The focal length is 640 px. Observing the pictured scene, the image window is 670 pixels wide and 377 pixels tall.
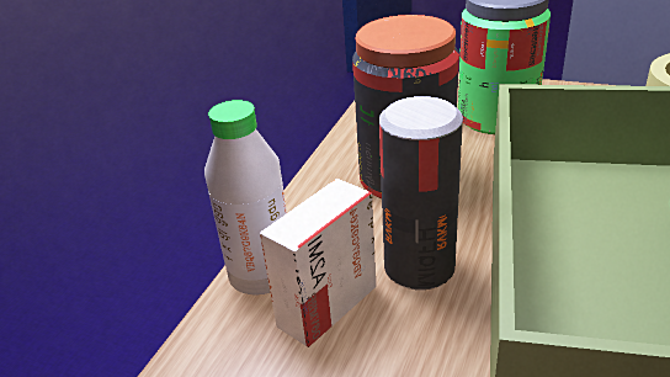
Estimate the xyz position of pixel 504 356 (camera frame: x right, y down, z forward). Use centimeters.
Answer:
(8.8, 8.8, 33.3)

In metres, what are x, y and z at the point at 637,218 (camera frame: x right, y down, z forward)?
(0.239, 0.024, 0.514)

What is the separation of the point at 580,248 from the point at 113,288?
1375 millimetres

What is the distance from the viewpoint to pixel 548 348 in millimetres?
323

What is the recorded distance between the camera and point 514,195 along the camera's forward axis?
55.2 centimetres

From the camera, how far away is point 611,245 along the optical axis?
19.26 inches

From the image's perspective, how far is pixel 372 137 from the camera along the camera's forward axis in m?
0.528

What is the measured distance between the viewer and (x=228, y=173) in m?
0.419

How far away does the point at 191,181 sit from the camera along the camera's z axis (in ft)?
6.612

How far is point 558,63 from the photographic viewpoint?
252.8 cm

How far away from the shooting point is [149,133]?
7.569ft

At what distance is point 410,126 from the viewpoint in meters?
0.397

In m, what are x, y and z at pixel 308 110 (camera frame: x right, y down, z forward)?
(-0.101, -0.289, 2.364)
